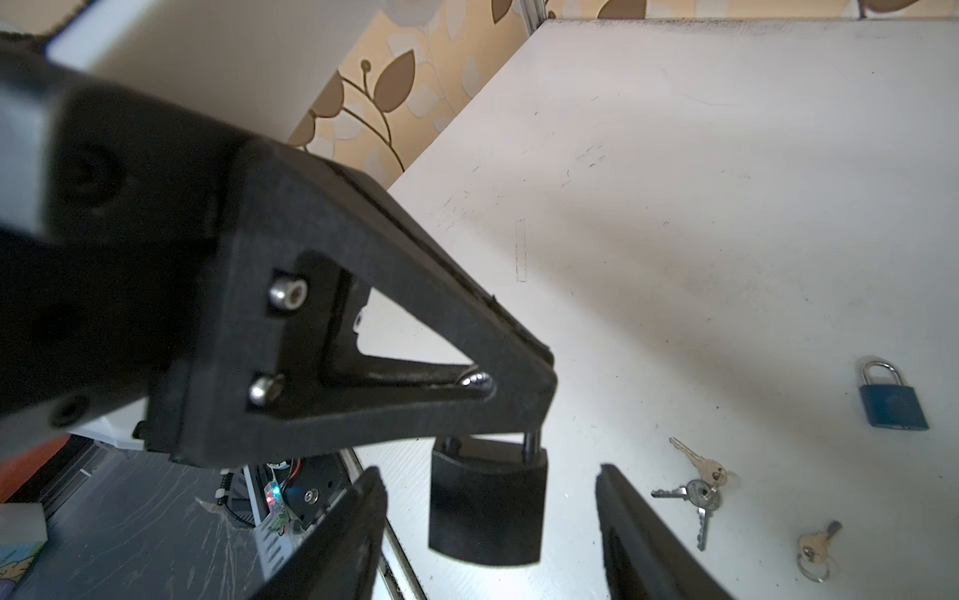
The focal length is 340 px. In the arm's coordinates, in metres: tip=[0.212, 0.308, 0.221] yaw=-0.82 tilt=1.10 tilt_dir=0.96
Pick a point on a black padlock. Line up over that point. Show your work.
Black padlock: at (487, 504)
Going straight down, the gripper lands at: (487, 483)
Gap right in the picture ≈ 0.002 m
Gap up in the picture ≈ -0.005 m
Picture right, in the arm's axes = (cos(yaw), sin(yaw)) = (cos(-0.82), sin(-0.82)) = (0.682, -0.731)
Picture up, in the arm's axes = (-sin(yaw), cos(yaw)) = (0.731, 0.682)
Move = gap right × picture right + gap up × picture up = 0.002 × (0.682, -0.731) + (-0.005) × (0.731, 0.682) = (-0.002, -0.005) m
Goal = tip + move = (0.212, 0.308) + (-0.002, -0.005) = (0.210, 0.303) m
Distance to move = √((-0.002)² + (-0.005)²) = 0.005 m
Lined up before moving (within 0.02 m)? 0.005 < 0.02, so yes
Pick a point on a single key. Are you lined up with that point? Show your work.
Single key: at (814, 545)
Going straight down, the gripper lands at: (487, 483)
Gap right in the picture ≈ 0.130 m
Gap up in the picture ≈ -0.017 m
Picture right, in the arm's axes = (cos(yaw), sin(yaw)) = (cos(-0.82), sin(-0.82)) = (0.682, -0.731)
Picture up, in the arm's axes = (-sin(yaw), cos(yaw)) = (0.731, 0.682)
Move = gap right × picture right + gap up × picture up = 0.130 × (0.682, -0.731) + (-0.017) × (0.731, 0.682) = (0.076, -0.107) m
Goal = tip + move = (0.212, 0.308) + (0.076, -0.107) = (0.288, 0.201) m
Distance to move = √(0.076² + (-0.107)²) = 0.131 m
Lined up (within 0.02 m)? 0.131 ≥ 0.02, so no
